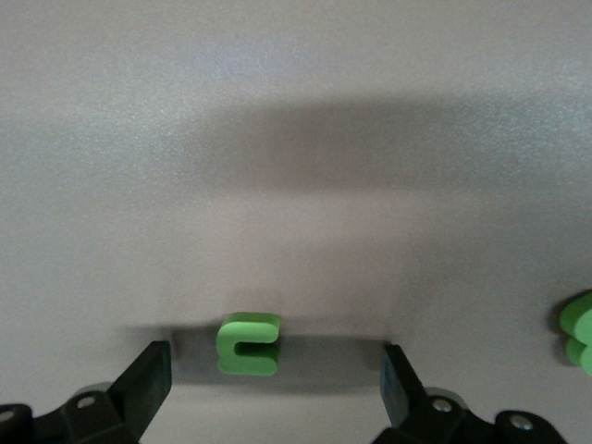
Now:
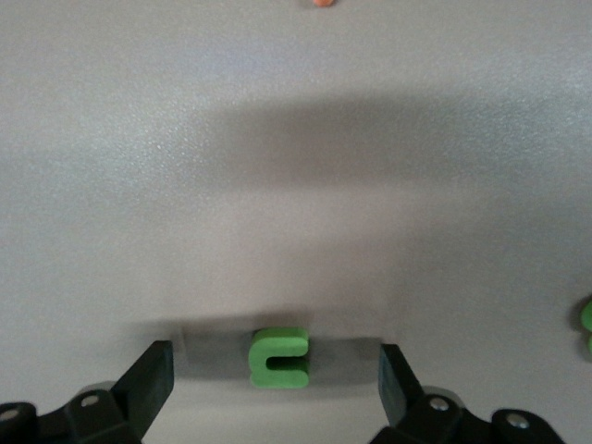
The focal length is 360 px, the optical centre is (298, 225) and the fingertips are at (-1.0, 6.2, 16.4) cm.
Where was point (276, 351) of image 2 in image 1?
[244, 335]
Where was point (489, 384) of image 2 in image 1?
[464, 383]
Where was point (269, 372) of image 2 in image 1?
[237, 358]
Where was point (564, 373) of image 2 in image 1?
[539, 375]
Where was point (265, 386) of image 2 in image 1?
[232, 371]
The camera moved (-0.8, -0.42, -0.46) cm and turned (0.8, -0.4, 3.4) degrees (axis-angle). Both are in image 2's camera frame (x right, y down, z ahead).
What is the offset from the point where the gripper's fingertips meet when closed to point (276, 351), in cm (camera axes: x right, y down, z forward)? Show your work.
In image 1: (244, 335)
Lens distortion: small
Without the rotation = (244, 335) rotated by (-0.8, 0.4, -3.4) degrees = (253, 343)
Parallax in x = 253 − 276 = -23 px
Pixels from centre = 253 − 298 = -45 px
Depth = (focal length × move right − pixels from centre × move ahead) ÷ parallax = (360 × (-0.8) − (-45) × (-0.46)) ÷ (-23) = (-288 − 20.7) ÷ (-23) = -308.7 ÷ (-23) = 13.4 cm
Right of the camera = (x − centre x) × depth ÷ focal length = (276 − 298) × 13.4 ÷ 360 = -0.8 cm
Down from the camera = (y − centre y) × depth ÷ focal length = (351 − 225) × 13.4 ÷ 360 = 4.7 cm
Offset = (right, down, depth) − fingertips = (-0.8, 4.7, 13.4) − (-1.0, 6.2, 16.4) = (0.2, -1.5, -3.0) cm
Between the fingers? maybe
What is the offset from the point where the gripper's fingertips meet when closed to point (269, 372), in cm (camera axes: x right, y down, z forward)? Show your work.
In image 1: (237, 358)
Lens distortion: small
Without the rotation = (237, 358) rotated by (-0.8, 0.4, -3.4) degrees = (247, 367)
Parallax in x = 247 − 269 = -22 px
Pixels from centre = 247 − 298 = -51 px
Depth = (focal length × move right − pixels from centre × move ahead) ÷ parallax = (360 × (-0.8) − (-51) × (-0.46)) ÷ (-22) = (-288 − 23.46) ÷ (-22) = -311.46 ÷ (-22) = 14.2 cm
Right of the camera = (x − centre x) × depth ÷ focal length = (269 − 298) × 14.2 ÷ 360 = -1.1 cm
Down from the camera = (y − centre y) × depth ÷ focal length = (372 − 225) × 14.2 ÷ 360 = 5.8 cm
Offset = (right, down, depth) − fingertips = (-1.1, 5.8, 14.2) − (-1.0, 6.2, 16.4) = (-0.1, -0.4, -2.2) cm
Between the fingers? yes
